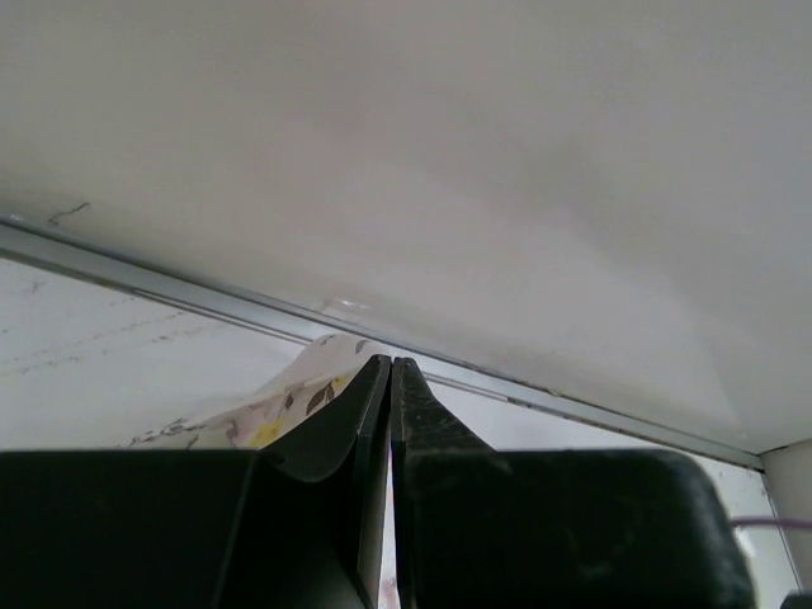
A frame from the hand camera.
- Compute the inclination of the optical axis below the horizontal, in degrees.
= 46
